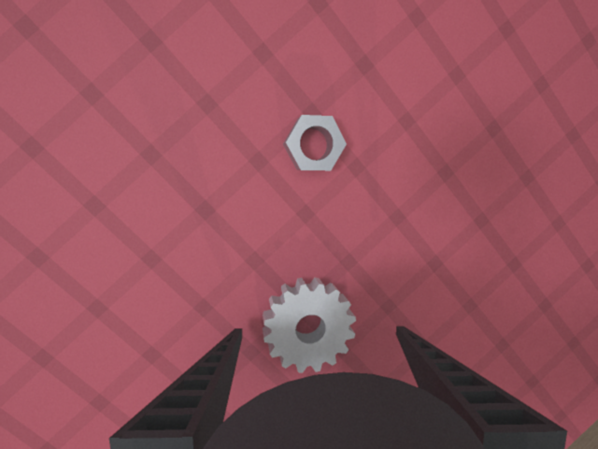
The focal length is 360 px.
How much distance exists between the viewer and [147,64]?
0.546ft

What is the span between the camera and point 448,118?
19.4cm

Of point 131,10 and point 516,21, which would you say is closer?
point 131,10

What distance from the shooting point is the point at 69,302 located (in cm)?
17.7

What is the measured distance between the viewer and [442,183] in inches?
7.85

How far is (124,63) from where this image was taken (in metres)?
0.165

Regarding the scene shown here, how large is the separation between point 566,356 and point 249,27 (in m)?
0.275

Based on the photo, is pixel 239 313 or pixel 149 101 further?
pixel 239 313

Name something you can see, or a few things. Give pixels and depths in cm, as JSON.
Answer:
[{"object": "gear", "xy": [315, 340], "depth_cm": 19.0}, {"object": "nut", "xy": [330, 137], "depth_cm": 17.6}]

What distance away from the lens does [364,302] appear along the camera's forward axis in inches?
7.99

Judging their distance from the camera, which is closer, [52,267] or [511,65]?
[52,267]

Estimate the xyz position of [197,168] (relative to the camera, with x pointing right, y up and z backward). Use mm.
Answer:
(-50, 28, -177)

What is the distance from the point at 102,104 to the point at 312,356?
162mm

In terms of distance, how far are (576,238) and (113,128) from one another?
0.268m

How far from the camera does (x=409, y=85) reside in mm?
188

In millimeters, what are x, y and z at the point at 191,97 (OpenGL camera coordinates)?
(-52, 61, -172)

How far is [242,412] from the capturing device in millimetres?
80

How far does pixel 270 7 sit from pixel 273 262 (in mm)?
126
